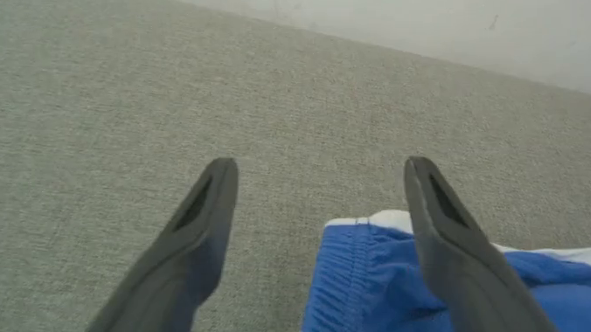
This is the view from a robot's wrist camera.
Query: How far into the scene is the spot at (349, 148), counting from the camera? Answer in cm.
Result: About 26.2 centimetres from the camera.
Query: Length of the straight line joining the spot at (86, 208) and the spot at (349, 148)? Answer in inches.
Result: About 5.6 inches.
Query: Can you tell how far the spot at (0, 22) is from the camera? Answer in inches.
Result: Approximately 12.4 inches.
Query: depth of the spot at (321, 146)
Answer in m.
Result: That's 0.260 metres.
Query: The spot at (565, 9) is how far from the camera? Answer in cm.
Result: Estimated at 44.9 centimetres.
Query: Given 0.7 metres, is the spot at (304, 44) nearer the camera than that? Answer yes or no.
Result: yes
